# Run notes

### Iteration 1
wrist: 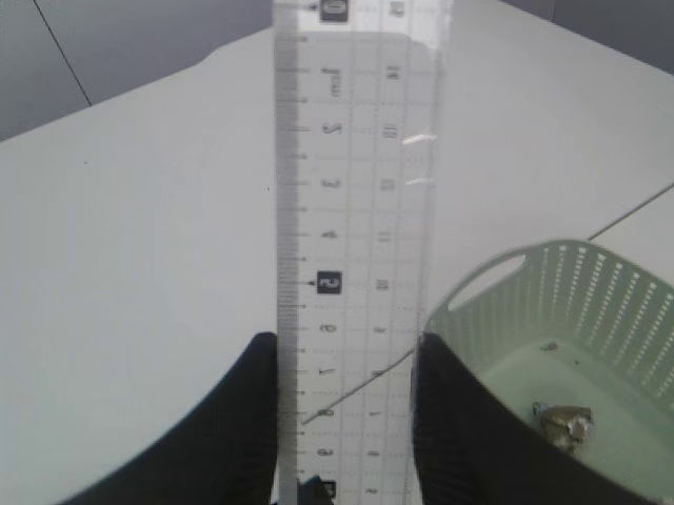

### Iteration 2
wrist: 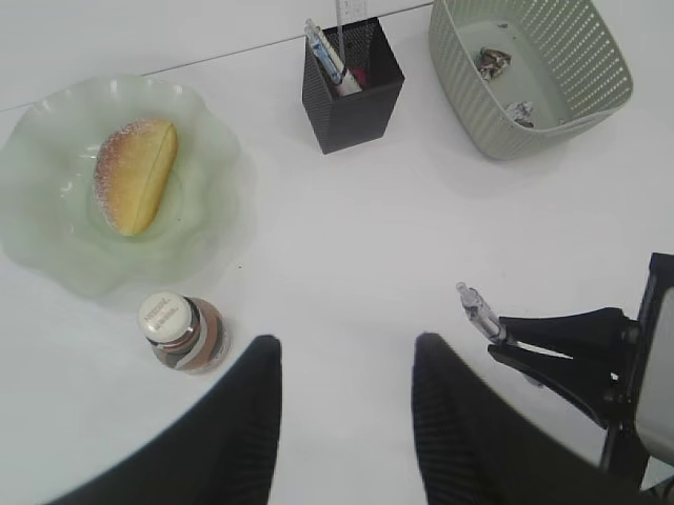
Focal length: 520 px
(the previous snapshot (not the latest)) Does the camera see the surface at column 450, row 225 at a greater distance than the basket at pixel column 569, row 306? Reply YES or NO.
YES.
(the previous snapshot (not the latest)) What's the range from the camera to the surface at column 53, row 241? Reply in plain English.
Relative to the camera, the surface at column 53, row 241 sits at a depth of 0.566 metres.
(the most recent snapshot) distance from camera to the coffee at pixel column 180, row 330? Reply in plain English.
The scene depth at the coffee at pixel column 180, row 330 is 0.335 metres.
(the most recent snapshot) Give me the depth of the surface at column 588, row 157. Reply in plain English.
The image puts the surface at column 588, row 157 at a depth of 0.593 metres.
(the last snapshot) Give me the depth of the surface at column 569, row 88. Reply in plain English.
The estimated depth of the surface at column 569, row 88 from the camera is 0.594 metres.
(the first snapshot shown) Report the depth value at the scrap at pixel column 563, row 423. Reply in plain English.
The image puts the scrap at pixel column 563, row 423 at a depth of 0.333 metres.
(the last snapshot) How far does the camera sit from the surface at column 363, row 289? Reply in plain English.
The distance from the camera to the surface at column 363, row 289 comes out to 0.519 metres.
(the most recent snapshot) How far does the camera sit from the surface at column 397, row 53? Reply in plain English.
The scene depth at the surface at column 397, row 53 is 0.612 metres.
